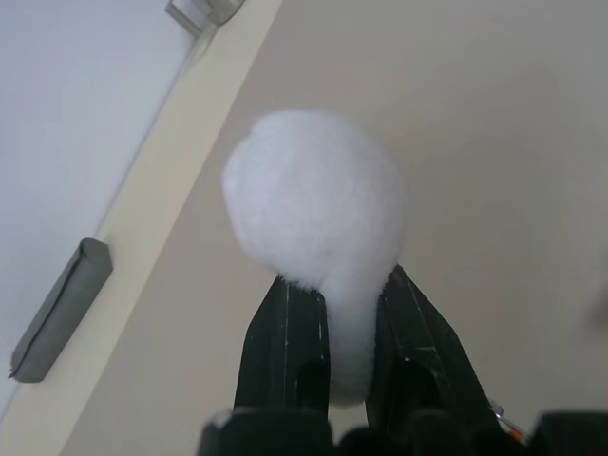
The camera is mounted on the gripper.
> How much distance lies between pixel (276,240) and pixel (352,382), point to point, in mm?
roughly 30 mm
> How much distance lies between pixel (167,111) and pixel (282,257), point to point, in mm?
roughly 644 mm
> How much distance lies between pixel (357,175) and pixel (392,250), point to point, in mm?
roughly 15 mm
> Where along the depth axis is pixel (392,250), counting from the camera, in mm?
70 mm or so.
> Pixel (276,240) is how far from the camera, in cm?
Pixel (276,240) sits about 6.9 cm away.
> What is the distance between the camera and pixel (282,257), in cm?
I'd estimate 6.9 cm.
